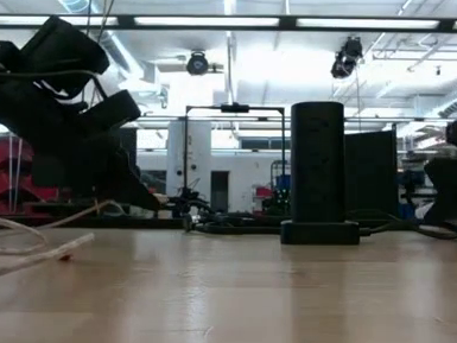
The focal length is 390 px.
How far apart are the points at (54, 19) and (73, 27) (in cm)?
3.4
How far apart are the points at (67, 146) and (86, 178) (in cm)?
7.7
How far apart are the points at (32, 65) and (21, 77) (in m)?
0.02
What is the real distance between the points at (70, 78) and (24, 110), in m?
0.06
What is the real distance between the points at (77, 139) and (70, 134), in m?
0.009
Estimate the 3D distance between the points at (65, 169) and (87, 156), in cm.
2.2
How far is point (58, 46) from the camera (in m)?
0.41
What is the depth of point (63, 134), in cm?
40.9
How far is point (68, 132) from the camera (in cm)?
41.1
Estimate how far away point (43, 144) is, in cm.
40.8
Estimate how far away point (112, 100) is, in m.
0.43
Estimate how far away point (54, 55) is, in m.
0.41
